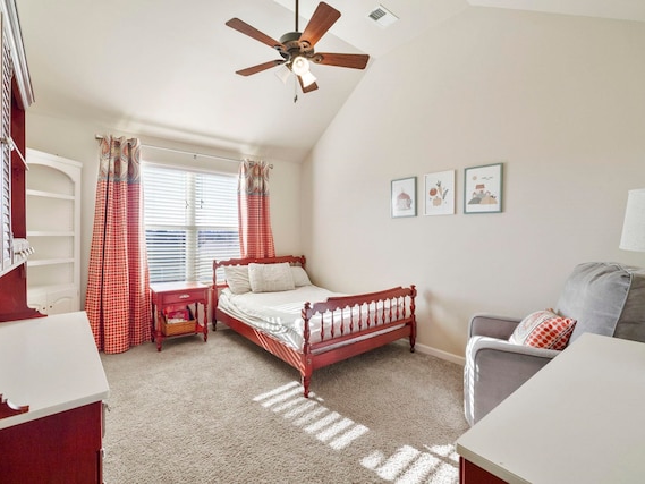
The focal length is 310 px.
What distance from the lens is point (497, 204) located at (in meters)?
2.69

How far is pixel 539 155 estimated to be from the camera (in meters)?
2.47

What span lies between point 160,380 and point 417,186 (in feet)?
9.83

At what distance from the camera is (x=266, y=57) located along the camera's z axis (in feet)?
9.90

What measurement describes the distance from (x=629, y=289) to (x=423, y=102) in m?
2.34

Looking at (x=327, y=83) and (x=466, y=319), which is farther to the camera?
(x=327, y=83)

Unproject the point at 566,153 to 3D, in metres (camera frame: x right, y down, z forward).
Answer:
(1.82, -0.66, 2.35)

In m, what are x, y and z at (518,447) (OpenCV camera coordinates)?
(0.39, 0.41, 0.63)

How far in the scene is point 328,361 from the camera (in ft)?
8.41

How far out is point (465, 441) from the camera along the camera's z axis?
0.64m

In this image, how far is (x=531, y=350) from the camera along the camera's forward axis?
5.56ft

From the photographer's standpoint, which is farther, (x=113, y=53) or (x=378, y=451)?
(x=113, y=53)

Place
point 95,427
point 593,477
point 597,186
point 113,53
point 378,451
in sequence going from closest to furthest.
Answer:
point 593,477, point 95,427, point 378,451, point 597,186, point 113,53

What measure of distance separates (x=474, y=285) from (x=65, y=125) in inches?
166

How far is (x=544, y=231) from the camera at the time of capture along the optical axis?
8.06 ft

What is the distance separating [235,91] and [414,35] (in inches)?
75.2

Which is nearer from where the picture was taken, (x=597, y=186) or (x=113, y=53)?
(x=597, y=186)

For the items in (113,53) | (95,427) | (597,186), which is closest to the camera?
(95,427)

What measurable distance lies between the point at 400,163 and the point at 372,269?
1238mm

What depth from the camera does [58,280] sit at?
120 inches

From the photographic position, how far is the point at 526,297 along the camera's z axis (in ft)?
8.38

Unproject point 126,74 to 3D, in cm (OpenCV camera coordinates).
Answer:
(-177, -152, 282)

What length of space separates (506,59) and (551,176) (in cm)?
105
